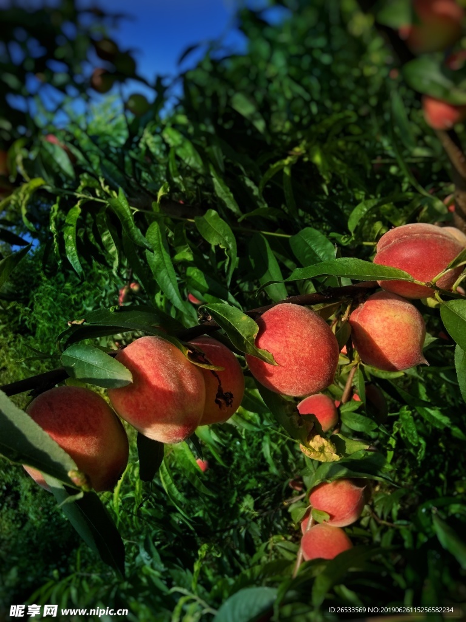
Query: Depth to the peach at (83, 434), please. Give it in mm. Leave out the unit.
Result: 404
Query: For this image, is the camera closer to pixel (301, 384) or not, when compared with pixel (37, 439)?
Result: No.
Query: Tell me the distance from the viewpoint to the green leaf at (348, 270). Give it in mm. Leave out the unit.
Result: 420
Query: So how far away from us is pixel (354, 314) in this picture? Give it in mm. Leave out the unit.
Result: 484
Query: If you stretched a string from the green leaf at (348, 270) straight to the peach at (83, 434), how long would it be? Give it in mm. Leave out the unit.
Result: 192
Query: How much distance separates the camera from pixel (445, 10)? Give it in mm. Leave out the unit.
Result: 511
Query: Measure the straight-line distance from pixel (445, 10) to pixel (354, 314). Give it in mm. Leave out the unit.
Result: 246
